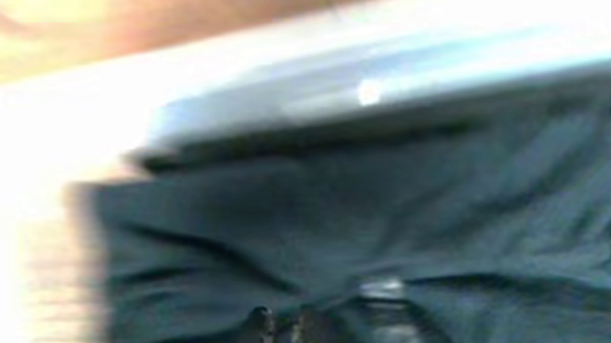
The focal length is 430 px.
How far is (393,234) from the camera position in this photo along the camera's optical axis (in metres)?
0.181

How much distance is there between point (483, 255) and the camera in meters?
0.178

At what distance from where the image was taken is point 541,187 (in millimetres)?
177

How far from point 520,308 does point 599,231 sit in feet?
0.139

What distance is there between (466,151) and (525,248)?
0.045 meters

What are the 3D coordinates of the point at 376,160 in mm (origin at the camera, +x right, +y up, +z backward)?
(29, 5, -182)

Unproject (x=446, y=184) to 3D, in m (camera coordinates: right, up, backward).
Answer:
(0.057, -0.005, -0.180)

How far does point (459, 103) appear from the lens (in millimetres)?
181

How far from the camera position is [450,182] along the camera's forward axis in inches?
7.09

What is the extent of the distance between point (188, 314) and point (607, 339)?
0.171 m

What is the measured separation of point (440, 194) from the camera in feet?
0.591

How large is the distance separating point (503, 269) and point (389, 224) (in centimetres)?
4.9

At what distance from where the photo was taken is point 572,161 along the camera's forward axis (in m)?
0.177

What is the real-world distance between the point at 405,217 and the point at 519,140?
5.5cm

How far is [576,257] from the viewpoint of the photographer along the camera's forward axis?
0.575 ft

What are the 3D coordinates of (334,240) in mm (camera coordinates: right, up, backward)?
(12, -29, -182)

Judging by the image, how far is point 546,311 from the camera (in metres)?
0.178
